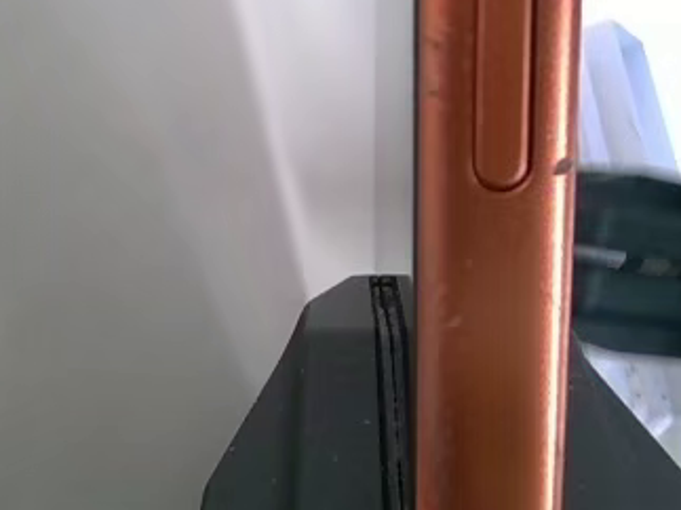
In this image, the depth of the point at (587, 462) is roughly 6.8 cm.
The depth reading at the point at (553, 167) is 5.6 cm.
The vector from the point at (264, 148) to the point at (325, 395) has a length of 9.4 cm.
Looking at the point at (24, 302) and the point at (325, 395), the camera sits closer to the point at (325, 395).
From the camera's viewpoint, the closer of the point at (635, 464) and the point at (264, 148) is the point at (635, 464).
